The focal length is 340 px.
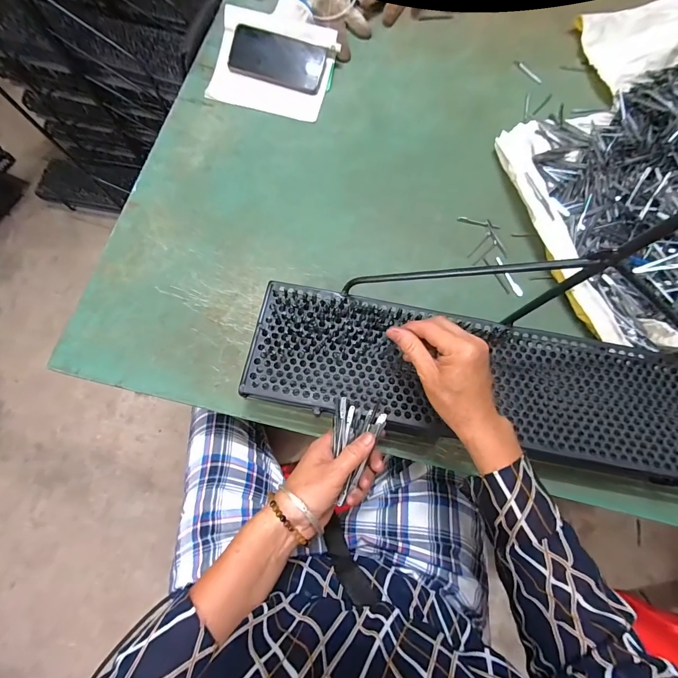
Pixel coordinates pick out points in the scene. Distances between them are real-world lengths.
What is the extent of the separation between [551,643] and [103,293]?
2.083 ft

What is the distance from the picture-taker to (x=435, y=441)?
436mm

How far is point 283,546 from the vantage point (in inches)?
12.35

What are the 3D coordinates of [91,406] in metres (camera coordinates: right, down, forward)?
(-0.754, 0.207, 1.034)

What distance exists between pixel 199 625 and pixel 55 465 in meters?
1.028

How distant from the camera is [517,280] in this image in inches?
20.59

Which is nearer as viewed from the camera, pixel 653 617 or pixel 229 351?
pixel 229 351

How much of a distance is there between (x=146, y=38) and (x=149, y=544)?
1.355 m

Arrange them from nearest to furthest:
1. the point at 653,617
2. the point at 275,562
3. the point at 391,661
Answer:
the point at 391,661
the point at 275,562
the point at 653,617

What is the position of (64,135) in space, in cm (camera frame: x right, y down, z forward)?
(-93.3, -69.0, 115.6)

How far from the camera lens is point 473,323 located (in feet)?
1.371

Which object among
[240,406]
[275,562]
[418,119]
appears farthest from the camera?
[418,119]

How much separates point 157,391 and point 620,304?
65.2cm

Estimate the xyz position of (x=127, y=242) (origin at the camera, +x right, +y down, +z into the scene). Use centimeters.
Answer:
(-31.6, -14.4, 50.9)

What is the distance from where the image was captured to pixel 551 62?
0.645 metres

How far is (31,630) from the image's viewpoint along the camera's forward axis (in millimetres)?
921

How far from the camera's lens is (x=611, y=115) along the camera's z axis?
589 millimetres

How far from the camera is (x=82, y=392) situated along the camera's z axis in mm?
1045

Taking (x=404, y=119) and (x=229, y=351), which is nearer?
(x=229, y=351)

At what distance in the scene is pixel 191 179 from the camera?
553 millimetres

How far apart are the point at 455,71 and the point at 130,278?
2.219 feet

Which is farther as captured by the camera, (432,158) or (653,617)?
(653,617)

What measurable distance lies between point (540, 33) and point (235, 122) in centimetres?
63.0
